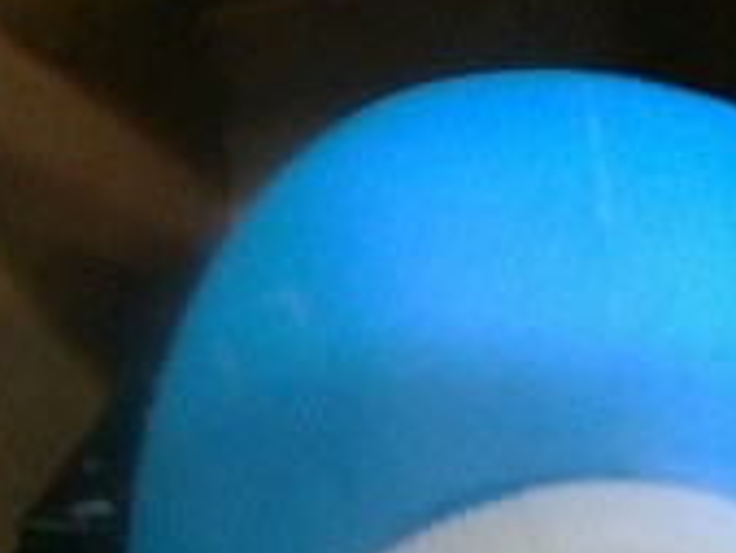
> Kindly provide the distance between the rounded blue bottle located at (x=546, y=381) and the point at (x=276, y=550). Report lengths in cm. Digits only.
2.6
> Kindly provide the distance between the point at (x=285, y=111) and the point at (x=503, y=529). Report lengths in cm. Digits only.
15.7
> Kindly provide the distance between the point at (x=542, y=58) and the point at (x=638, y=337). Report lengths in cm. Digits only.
14.4
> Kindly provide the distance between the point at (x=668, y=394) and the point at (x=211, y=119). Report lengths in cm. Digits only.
14.9
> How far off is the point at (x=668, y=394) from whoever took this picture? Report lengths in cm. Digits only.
7.4
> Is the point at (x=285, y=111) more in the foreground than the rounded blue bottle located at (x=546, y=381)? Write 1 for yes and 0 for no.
0
